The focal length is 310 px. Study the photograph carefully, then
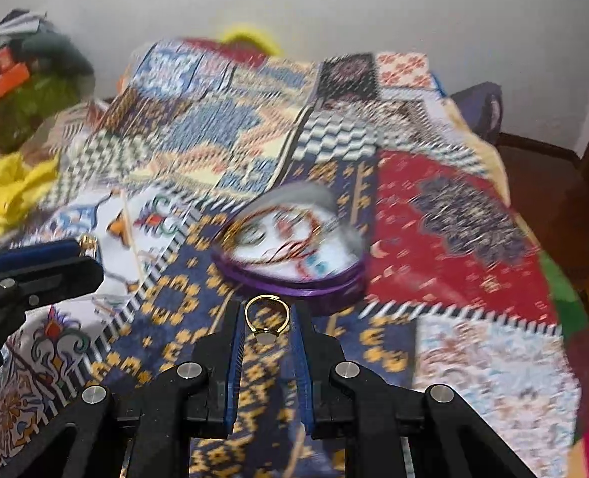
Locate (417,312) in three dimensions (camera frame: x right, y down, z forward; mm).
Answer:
(76, 45, 176)

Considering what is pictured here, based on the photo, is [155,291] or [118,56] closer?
[155,291]

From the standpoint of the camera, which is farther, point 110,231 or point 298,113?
point 298,113

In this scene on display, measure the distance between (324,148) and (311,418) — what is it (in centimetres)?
29.4

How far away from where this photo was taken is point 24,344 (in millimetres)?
142

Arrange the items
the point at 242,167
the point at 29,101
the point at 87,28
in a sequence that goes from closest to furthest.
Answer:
the point at 242,167
the point at 29,101
the point at 87,28

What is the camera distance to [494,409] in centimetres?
12.2

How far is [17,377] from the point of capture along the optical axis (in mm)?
129

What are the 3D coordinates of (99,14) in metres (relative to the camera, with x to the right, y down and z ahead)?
(-0.963, -1.164, 1.033)

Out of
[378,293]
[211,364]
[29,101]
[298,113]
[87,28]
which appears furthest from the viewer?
[87,28]

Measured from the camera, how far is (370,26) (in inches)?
43.54

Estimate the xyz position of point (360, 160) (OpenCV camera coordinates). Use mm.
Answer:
(67, -78, 303)

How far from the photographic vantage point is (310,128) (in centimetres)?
34.4

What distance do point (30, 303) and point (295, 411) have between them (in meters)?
0.14

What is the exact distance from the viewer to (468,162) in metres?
0.36

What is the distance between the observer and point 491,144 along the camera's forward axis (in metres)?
1.13

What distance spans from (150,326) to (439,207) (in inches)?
9.58

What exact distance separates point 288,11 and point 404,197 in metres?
1.27

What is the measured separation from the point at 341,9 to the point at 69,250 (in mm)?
1407

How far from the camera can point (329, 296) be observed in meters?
0.18

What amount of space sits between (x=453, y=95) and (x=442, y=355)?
1470mm

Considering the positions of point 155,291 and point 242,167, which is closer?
point 155,291

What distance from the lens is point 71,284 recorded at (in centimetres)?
11.0
